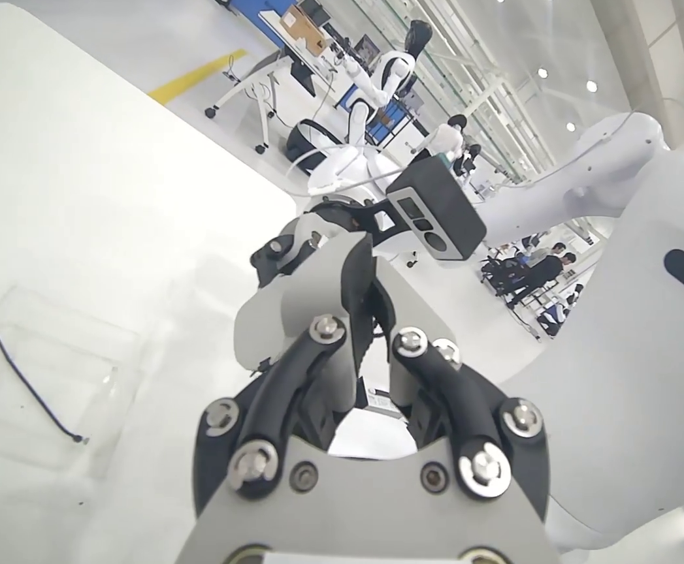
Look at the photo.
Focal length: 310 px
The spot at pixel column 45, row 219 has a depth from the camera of 31.5 cm.
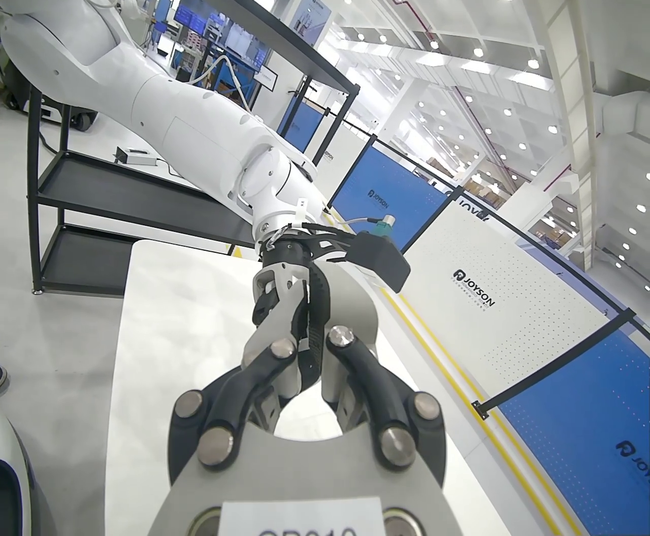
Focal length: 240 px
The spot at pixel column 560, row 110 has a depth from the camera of 311.0 cm.
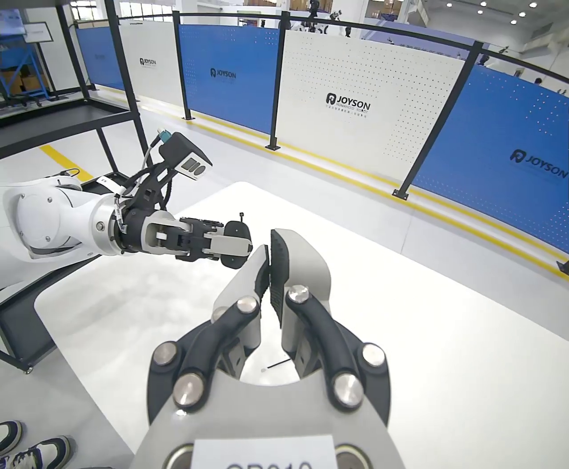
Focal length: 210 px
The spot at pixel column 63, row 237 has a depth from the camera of 23.8 cm.
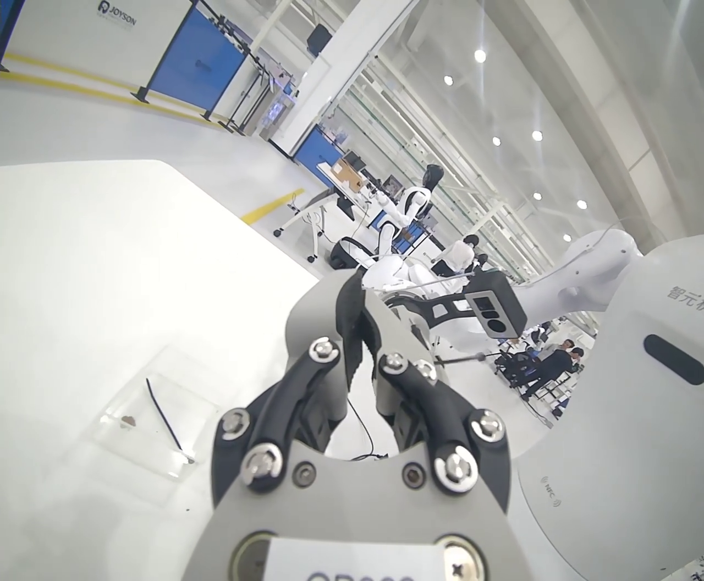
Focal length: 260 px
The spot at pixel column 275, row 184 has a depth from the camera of 384.1 cm.
